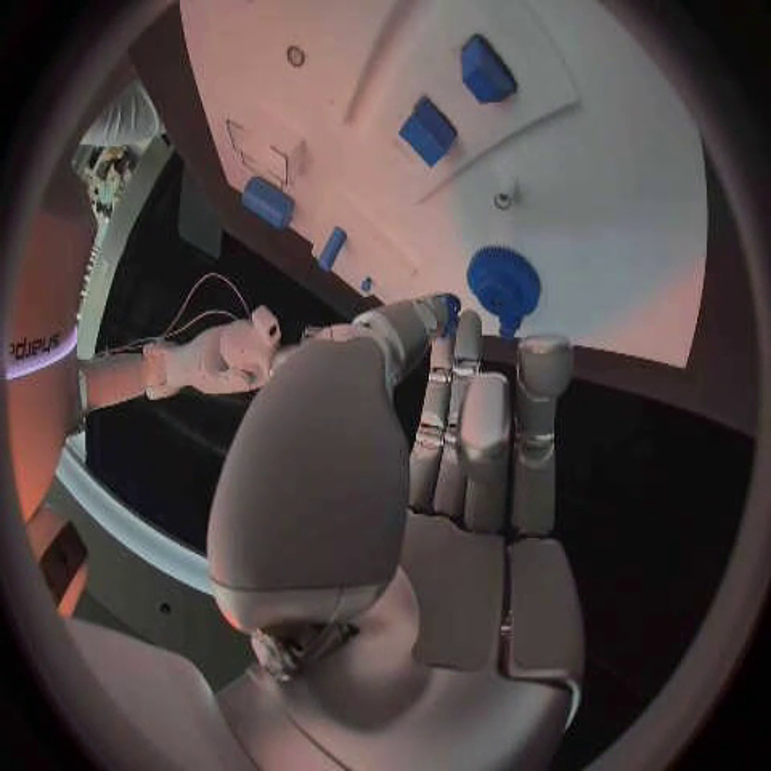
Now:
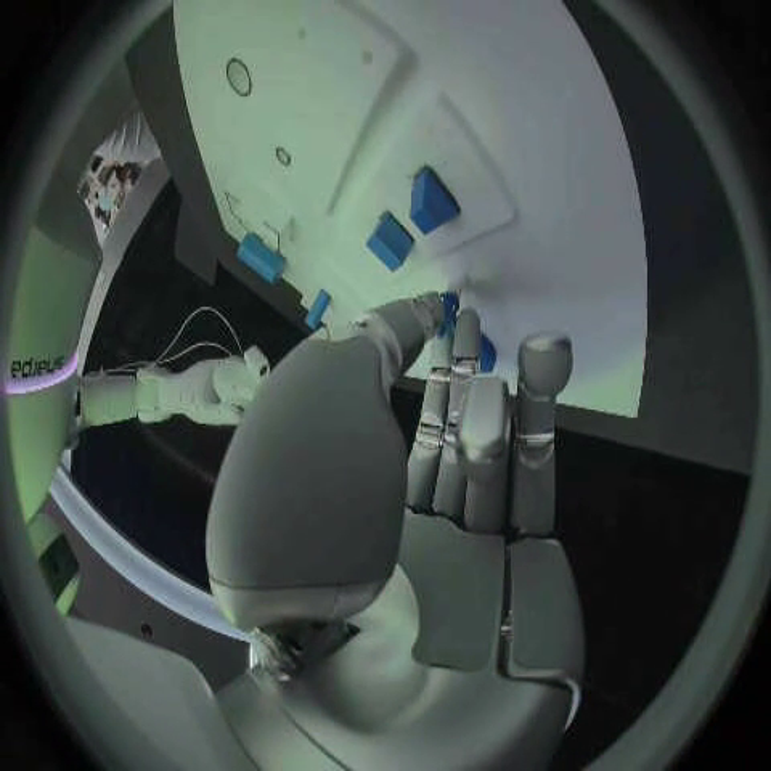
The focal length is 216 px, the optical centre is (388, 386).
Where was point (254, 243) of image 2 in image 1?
[260, 186]
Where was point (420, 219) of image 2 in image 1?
[473, 82]
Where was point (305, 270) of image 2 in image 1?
[317, 208]
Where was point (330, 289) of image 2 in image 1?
[345, 225]
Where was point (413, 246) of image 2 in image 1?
[455, 139]
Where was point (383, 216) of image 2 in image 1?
[418, 103]
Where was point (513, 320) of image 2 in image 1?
[566, 239]
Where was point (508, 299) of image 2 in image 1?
[563, 210]
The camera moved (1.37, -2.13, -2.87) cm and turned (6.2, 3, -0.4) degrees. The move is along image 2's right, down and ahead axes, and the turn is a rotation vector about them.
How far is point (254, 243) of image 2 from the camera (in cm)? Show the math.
Same point in image 1: (260, 186)
Lens distortion: too large to triangulate
Estimated depth ≈ 21.7 cm
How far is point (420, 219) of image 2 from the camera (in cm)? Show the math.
Same point in image 1: (473, 82)
Lens distortion: too large to triangulate
Estimated depth ≈ 7.9 cm
